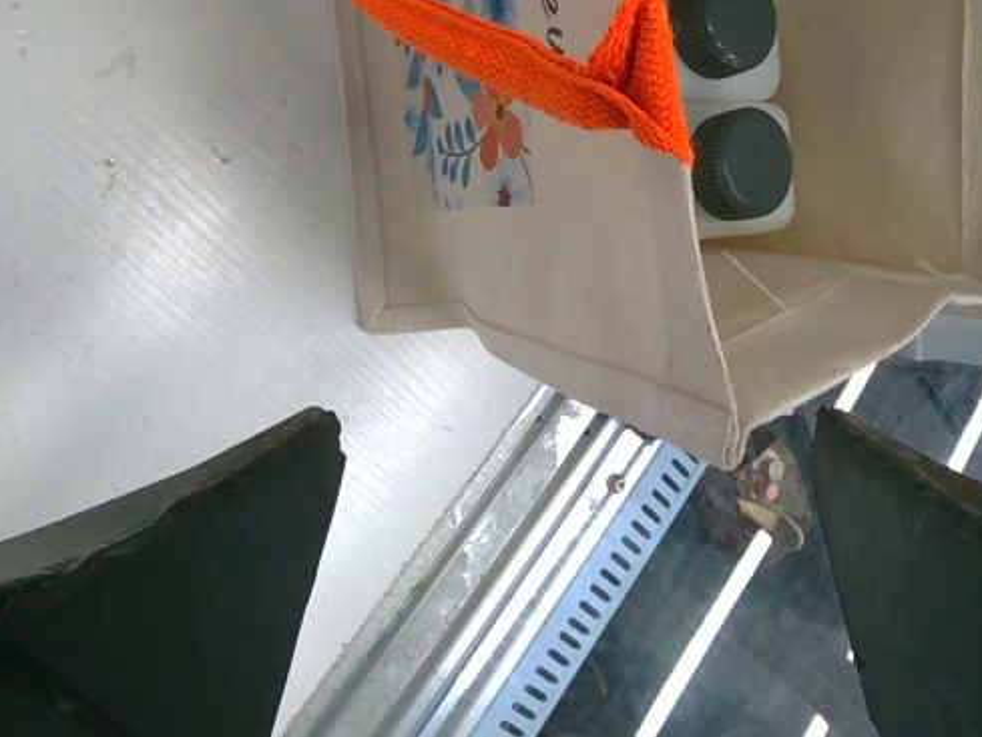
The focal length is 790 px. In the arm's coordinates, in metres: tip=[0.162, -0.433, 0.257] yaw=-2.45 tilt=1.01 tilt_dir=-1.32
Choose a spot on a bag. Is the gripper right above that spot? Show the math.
Bag: pixel (948, 123)
Where the gripper would land: (281, 363)
Gap right in the image ≈ 0.153 m
Gap up in the image ≈ 0.083 m
Image right, in the arm's axes = (cos(yaw), sin(yaw)) = (cos(-2.45), sin(-2.45)) = (-0.770, -0.638)
Image up, in the arm's axes = (-sin(yaw), cos(yaw)) = (0.638, -0.770)
Move = gap right * image right + gap up * image up = 0.153 * (-0.770, -0.638) + 0.083 * (0.638, -0.770) = (-0.065, -0.162) m
New position = tip + move = (0.162, -0.433) + (-0.065, -0.162) = (0.097, -0.595) m
Length of the move = sqrt((-0.065)^2 + (-0.162)^2) = 0.175 m
Lined up (within 0.02 m)? 0.175 >= 0.02, so no
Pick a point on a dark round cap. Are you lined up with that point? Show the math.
Dark round cap: pixel (744, 167)
Where the gripper would land: (281, 363)
Gap right in the image ≈ 0.096 m
Gap up in the image ≈ 0.067 m
Image right, in the arm's axes = (cos(yaw), sin(yaw)) = (cos(-2.45), sin(-2.45)) = (-0.770, -0.638)
Image up, in the arm's axes = (-sin(yaw), cos(yaw)) = (0.638, -0.770)
Move = gap right * image right + gap up * image up = 0.096 * (-0.770, -0.638) + 0.067 * (0.638, -0.770) = (-0.031, -0.113) m
New position = tip + move = (0.162, -0.433) + (-0.031, -0.113) = (0.131, -0.546) m
Length of the move = sqrt((-0.031)^2 + (-0.113)^2) = 0.117 m
Lined up (within 0.02 m)? 0.117 >= 0.02, so no
